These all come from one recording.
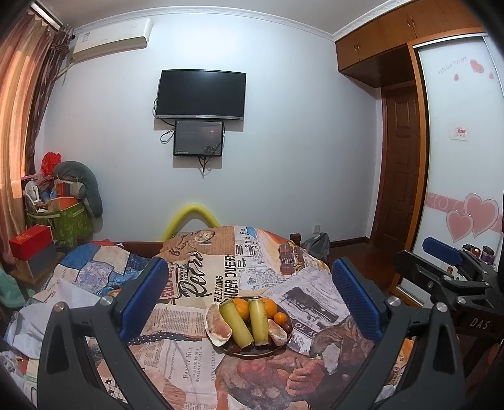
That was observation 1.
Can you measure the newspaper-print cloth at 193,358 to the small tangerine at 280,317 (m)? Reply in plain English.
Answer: The straight-line distance between the newspaper-print cloth at 193,358 and the small tangerine at 280,317 is 0.22 m.
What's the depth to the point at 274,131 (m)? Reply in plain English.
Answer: The point at 274,131 sits 1.71 m from the camera.
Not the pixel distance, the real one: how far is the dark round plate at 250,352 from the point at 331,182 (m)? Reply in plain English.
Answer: The distance of the dark round plate at 250,352 from the point at 331,182 is about 1.97 m.
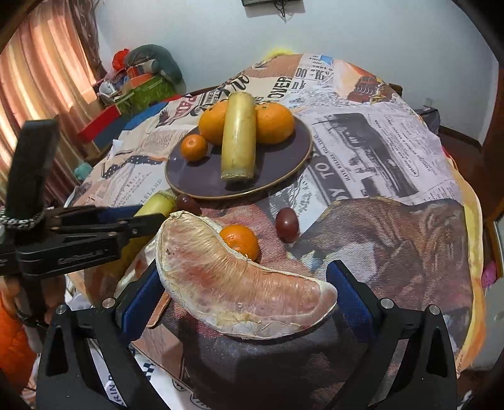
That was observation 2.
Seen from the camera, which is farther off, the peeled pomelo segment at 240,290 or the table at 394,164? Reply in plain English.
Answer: Of the peeled pomelo segment at 240,290 and the table at 394,164, the camera is farther from the table.
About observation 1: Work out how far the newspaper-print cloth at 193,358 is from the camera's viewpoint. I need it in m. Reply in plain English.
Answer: From where the picture was taken, the newspaper-print cloth at 193,358 is about 0.28 m away.
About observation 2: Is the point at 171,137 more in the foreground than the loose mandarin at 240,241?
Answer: No.
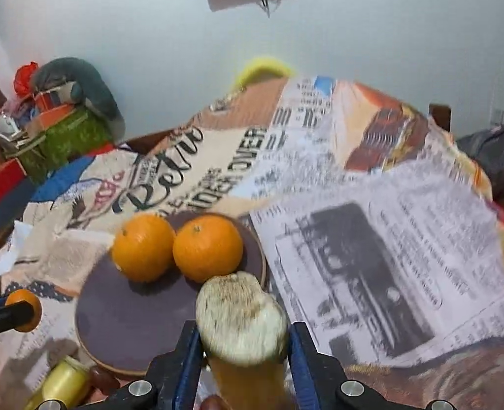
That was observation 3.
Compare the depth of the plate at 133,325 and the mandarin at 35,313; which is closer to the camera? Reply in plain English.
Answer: Between the mandarin at 35,313 and the plate at 133,325, the nearer to the camera turns out to be the mandarin.
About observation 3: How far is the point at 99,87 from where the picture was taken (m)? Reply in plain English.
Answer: The distance from the camera to the point at 99,87 is 1.50 m.
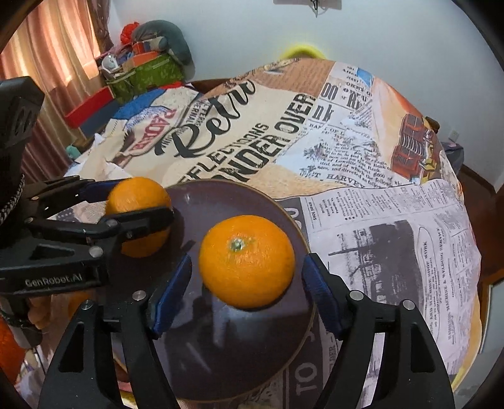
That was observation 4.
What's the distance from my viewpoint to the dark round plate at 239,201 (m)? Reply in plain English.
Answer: The depth of the dark round plate at 239,201 is 0.17 m.
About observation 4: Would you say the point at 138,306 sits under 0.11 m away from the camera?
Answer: Yes.
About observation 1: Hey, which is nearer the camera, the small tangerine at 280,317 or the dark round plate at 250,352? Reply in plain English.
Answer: Comparing how far the small tangerine at 280,317 and the dark round plate at 250,352 are from the camera, the nearer is the dark round plate.
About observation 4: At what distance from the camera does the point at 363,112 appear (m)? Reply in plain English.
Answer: From the look of it, the point at 363,112 is 0.30 m from the camera.
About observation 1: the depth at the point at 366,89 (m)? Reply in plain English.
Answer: The point at 366,89 is at a depth of 1.87 m.
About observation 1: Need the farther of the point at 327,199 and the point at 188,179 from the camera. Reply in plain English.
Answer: Measured from the camera, the farther of the point at 327,199 and the point at 188,179 is the point at 327,199.
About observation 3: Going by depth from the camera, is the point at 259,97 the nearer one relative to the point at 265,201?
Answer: No.
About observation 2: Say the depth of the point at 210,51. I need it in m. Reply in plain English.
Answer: The distance between the lens and the point at 210,51 is 1.18 m.
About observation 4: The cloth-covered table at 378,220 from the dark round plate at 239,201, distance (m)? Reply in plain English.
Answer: Measured point to point, the cloth-covered table at 378,220 and the dark round plate at 239,201 are 0.13 m apart.
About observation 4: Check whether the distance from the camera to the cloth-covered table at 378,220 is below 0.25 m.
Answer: Yes.
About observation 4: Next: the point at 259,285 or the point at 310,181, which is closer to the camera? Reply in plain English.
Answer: Of the point at 259,285 and the point at 310,181, the one in front from the camera's view is the point at 259,285.
